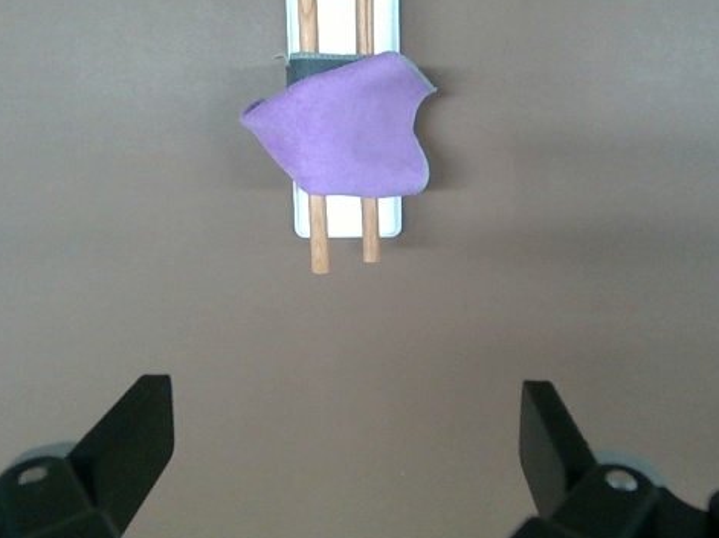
Which direction and how far sideways to align the fingertips with the towel at (344, 128)?
1. 0.022 meters to the left 2. 0.022 meters to the right
=> 1
How far must I push the gripper forward so the fingertips line up with the towel at (344, 128)?
1. 0.114 meters 2. 0.072 meters 3. 0.183 meters 4. 0.291 meters
=> 4
